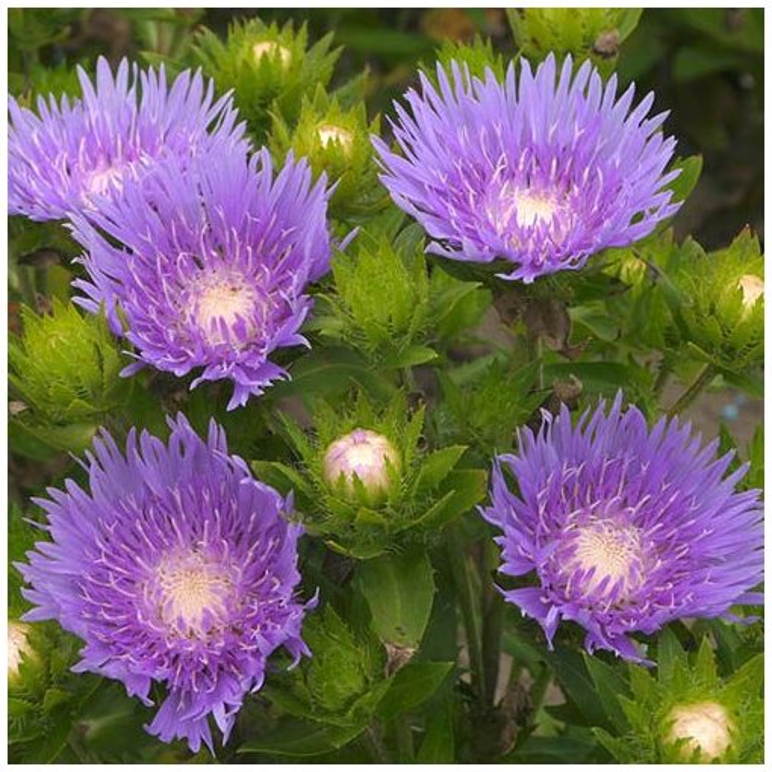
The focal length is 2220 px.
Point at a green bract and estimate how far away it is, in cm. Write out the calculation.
Pixel: (361, 504)
Edges: (258, 462), (482, 495)
Size in the image = √((482 - 258)² + (495 - 462)²) = 226 px
Physical size ≈ 4.9 cm
Distance from the camera = focal length × physical size / size in the image = 2220 × 4.9 / 226 = 48.1 cm
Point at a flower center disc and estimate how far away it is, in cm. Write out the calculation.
Pixel: (191, 591)
Edges: (186, 556), (196, 635)
Size in the image = √((196 - 186)² + (635 - 556)²) = 80 px
Physical size ≈ 1.7 cm
Distance from the camera = focal length × physical size / size in the image = 2220 × 1.7 / 80 = 47.2 cm
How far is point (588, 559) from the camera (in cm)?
48.3
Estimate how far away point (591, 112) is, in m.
0.51
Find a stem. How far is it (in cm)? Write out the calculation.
Pixel: (468, 609)
Edges: (453, 526), (485, 704)
Size in the image = √((485 - 453)² + (704 - 526)²) = 181 px
Physical size ≈ 4.4 cm
Distance from the camera = focal length × physical size / size in the image = 2220 × 4.4 / 181 = 54.0 cm
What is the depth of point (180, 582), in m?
0.49
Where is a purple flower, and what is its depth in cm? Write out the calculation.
Pixel: (170, 575)
Edges: (106, 433), (227, 736)
Size in the image = √((227 - 106)² + (736 - 433)²) = 326 px
Physical size ≈ 7.1 cm
Distance from the camera = focal length × physical size / size in the image = 2220 × 7.1 / 326 = 48.3 cm
